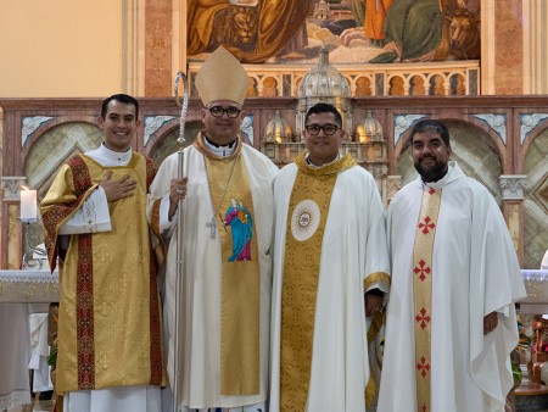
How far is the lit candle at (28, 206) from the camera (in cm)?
679.3
